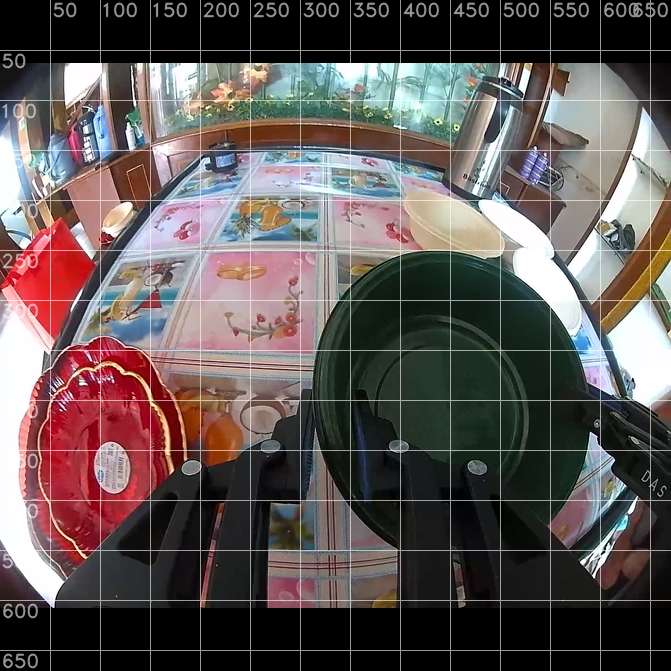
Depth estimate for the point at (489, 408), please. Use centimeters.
15.1 cm
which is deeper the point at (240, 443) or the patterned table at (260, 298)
the patterned table at (260, 298)
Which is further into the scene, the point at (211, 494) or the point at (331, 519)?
the point at (331, 519)
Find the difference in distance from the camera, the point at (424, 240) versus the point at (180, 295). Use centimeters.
4.8 cm
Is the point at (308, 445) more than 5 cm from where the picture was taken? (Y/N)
Y
